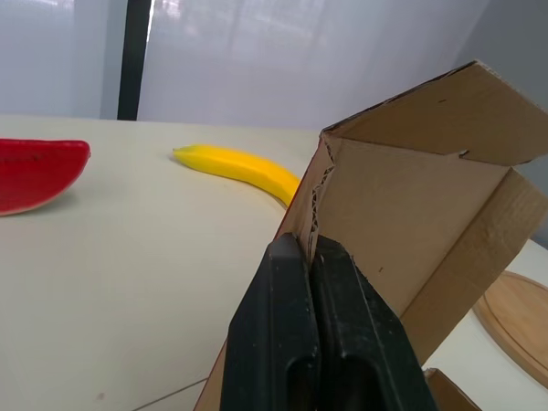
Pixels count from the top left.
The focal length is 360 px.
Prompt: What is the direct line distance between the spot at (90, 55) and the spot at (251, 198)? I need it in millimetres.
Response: The distance is about 394 millimeters.

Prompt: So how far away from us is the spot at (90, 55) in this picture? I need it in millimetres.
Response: 592 millimeters, roughly.

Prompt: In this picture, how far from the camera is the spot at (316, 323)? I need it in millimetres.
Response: That's 64 millimeters.

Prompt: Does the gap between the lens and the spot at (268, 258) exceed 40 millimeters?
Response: Yes

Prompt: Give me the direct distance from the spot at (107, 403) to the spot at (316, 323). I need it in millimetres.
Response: I'd say 190 millimeters.

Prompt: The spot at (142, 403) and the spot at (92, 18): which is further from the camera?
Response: The spot at (92, 18), by depth.

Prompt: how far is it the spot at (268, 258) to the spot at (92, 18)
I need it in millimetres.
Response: Approximately 642 millimeters.

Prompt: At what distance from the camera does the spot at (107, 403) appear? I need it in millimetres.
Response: Looks like 198 millimeters.

